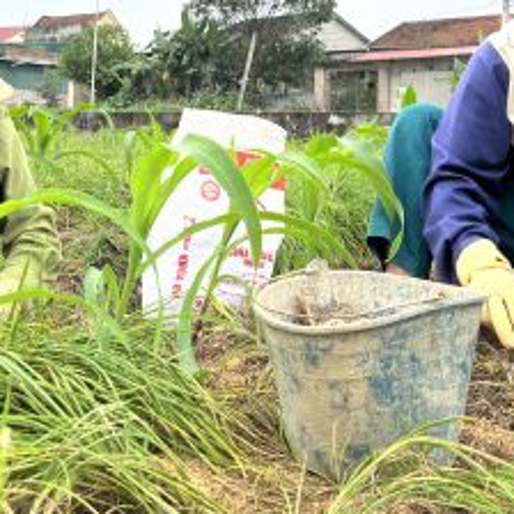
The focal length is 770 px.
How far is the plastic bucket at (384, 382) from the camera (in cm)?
85.3
